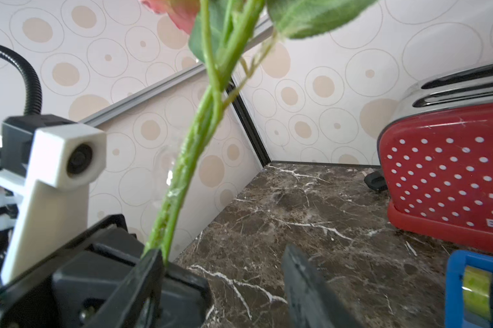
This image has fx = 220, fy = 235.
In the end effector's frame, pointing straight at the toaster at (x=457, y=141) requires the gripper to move down.
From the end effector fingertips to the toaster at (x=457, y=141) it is 0.329 metres.
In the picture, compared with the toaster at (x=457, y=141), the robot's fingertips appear lower.
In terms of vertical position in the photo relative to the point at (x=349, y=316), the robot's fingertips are further up.
